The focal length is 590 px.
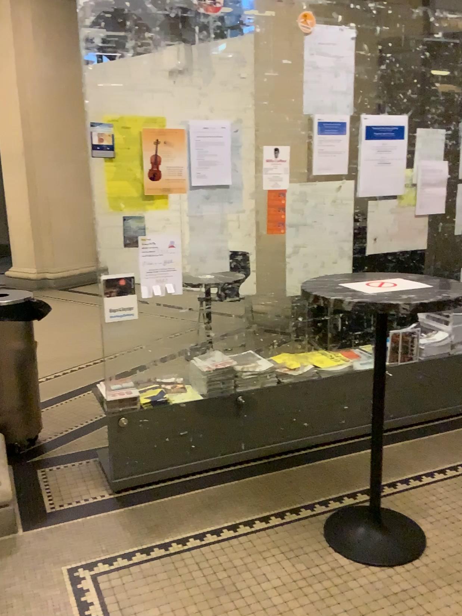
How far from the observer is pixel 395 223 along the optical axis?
3.42 m

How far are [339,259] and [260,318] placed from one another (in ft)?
1.91

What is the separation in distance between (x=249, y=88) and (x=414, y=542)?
2194 millimetres

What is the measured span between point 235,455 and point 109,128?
5.98ft

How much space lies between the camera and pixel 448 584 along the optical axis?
7.51 feet

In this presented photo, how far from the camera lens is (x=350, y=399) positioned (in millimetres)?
3541

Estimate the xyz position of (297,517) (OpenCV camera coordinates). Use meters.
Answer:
(0.30, 0.97, 2.74)

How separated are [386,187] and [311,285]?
48.3 inches

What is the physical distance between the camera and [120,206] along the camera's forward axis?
276 cm

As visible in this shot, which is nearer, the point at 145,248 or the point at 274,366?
the point at 145,248

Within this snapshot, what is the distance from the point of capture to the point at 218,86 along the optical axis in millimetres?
2814

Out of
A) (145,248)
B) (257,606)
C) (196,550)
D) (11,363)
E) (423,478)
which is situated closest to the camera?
(257,606)

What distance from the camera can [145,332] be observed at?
2.92 metres

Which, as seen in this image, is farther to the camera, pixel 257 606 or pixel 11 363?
pixel 11 363

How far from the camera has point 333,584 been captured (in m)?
2.29

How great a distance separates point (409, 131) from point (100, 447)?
8.07 ft

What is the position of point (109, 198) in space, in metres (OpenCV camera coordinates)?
(-0.56, -0.51, 2.75)

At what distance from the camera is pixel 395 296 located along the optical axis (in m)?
2.18

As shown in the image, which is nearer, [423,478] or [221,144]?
[221,144]

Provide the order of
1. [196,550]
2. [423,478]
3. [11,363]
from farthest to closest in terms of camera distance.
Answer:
[11,363]
[423,478]
[196,550]

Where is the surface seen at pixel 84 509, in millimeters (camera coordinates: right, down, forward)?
(-697, 955, 2812)

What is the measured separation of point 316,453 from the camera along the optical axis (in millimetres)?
3359

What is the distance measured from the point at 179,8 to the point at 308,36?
0.68 metres
